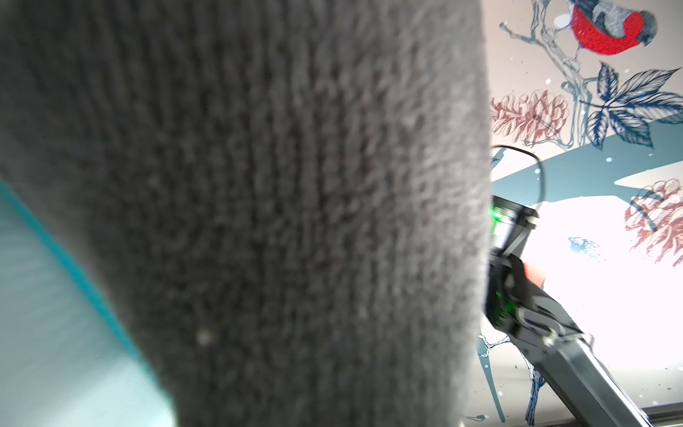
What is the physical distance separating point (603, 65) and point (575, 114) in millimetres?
105

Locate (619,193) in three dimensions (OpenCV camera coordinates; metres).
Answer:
(0.639, -0.034, 0.541)

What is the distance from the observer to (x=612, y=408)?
0.23 meters

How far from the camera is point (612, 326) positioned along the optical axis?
0.57 m

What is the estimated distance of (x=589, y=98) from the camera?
1.729 feet

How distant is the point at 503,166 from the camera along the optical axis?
56.1 centimetres

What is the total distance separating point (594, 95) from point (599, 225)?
0.28 meters

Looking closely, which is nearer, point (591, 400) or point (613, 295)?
point (591, 400)

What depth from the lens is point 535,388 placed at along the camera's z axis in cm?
62.7

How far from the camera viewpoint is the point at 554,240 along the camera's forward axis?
0.57m

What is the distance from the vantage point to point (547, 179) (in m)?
0.55

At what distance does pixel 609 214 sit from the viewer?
54.7cm

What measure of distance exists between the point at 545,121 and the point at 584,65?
13.0cm

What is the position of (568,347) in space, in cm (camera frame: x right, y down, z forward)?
(21.2, 11.8, 21.9)

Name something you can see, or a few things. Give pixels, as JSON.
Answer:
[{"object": "pillowcase", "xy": [259, 204]}]

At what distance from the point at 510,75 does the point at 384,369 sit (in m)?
0.69

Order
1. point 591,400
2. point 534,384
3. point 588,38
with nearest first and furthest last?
point 591,400, point 588,38, point 534,384

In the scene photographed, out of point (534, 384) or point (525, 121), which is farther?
point (534, 384)
